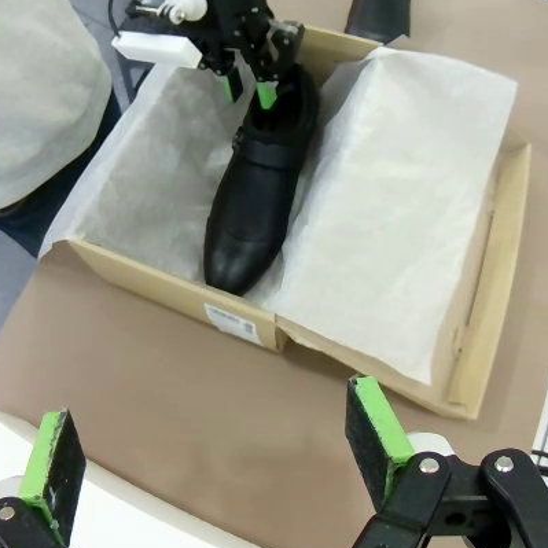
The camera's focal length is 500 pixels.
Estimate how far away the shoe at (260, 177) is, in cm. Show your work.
Physical size ~ 7.4 cm
Edge pixels: (228, 167), (294, 189)
Apparent size = sqrt((294 - 228)**2 + (189 - 167)**2) = 70 px
Distance from the camera = focal length * physical size / apparent size = 500 * 7.4 / 70 = 52.9 cm
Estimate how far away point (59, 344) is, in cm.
54.6
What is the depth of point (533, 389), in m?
0.429
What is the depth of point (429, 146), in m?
0.482
